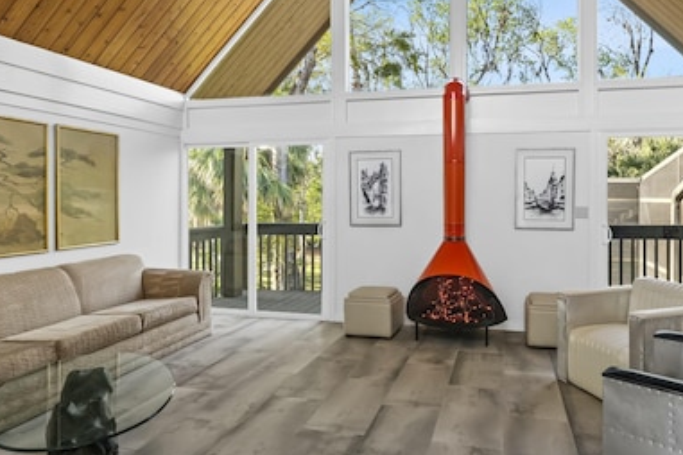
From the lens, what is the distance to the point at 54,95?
4626 mm

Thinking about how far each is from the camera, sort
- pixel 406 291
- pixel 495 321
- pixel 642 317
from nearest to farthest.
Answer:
pixel 642 317 < pixel 495 321 < pixel 406 291

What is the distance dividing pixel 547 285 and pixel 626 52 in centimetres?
236

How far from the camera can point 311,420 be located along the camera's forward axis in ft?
10.3

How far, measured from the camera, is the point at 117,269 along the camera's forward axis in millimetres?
4985

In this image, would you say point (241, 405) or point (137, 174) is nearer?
point (241, 405)

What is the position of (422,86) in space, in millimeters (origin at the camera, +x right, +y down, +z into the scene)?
(854, -1464, 5192)

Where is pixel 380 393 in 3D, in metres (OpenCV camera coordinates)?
(0.29, 1.11, 3.51)

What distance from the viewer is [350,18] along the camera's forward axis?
18.0ft

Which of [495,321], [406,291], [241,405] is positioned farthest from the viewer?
[406,291]

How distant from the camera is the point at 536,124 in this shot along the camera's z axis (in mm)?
4760

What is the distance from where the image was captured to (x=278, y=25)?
5752 millimetres

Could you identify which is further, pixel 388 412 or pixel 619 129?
pixel 619 129

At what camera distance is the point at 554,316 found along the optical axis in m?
4.30

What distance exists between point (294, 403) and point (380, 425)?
0.65 m

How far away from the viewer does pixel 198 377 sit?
4013mm

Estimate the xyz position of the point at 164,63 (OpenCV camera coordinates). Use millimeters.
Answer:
(-1792, -1708, 5506)

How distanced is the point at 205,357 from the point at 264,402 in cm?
120

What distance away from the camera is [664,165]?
449 cm

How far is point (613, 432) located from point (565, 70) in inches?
152

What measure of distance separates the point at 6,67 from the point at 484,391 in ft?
14.1

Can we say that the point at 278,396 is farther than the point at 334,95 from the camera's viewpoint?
No

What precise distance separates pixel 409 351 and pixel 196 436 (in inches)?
77.0
